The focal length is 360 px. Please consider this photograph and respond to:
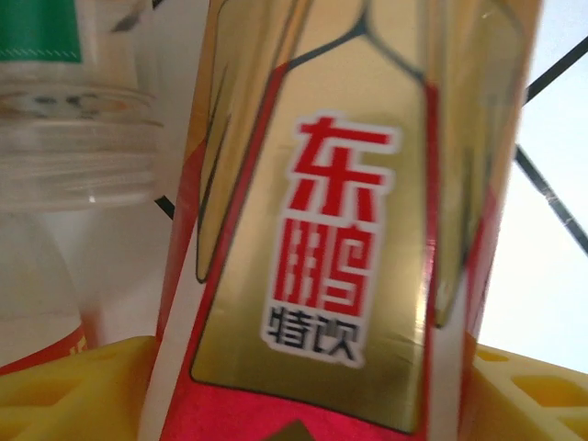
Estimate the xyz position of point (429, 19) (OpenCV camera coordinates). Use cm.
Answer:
(2.4, -3.5, 6.2)

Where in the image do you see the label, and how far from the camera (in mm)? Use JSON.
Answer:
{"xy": [340, 230], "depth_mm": 60}

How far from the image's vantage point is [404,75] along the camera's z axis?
0.06m

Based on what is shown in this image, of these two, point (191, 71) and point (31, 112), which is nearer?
point (31, 112)

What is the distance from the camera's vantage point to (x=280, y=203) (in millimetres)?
61

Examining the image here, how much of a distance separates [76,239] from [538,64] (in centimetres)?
16.2

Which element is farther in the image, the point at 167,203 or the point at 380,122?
the point at 167,203

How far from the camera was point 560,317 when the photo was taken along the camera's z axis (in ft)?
0.42

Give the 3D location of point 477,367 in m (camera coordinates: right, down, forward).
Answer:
(0.037, 0.029, 0.072)

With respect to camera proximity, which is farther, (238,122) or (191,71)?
(191,71)

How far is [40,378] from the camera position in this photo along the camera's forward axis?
70mm

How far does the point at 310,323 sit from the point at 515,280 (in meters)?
0.10

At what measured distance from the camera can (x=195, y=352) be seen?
0.210 ft

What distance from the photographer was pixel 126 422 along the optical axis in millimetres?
74

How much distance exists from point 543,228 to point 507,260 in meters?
0.02

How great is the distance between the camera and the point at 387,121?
61 millimetres

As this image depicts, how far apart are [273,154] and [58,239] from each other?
0.323ft

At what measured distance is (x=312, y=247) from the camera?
0.06 meters
